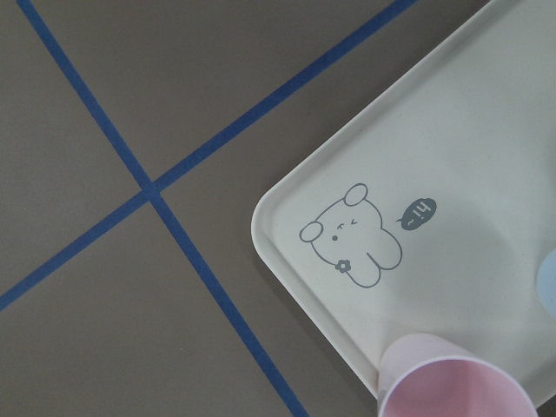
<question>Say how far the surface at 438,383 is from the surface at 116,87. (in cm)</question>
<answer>32.1 centimetres</answer>
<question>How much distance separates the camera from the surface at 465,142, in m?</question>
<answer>0.279 metres</answer>
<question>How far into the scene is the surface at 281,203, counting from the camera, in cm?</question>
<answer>29.2 centimetres</answer>
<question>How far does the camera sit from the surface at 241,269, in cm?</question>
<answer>29.8 centimetres</answer>
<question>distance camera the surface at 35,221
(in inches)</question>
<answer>12.6 inches</answer>
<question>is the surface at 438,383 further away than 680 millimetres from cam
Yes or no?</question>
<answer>No</answer>
